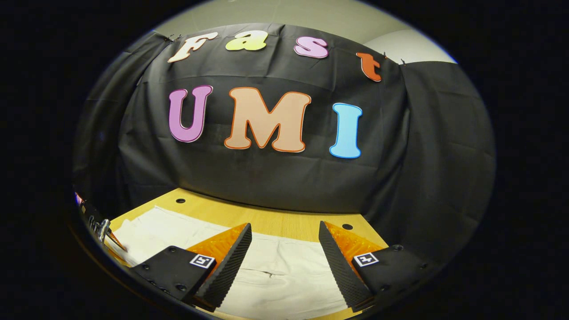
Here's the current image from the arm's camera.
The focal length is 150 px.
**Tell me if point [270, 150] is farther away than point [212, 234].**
Yes

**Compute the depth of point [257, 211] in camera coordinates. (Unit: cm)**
67.0

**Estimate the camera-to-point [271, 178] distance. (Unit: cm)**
65.5

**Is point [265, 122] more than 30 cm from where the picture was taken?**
Yes

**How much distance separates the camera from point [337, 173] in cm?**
65.0

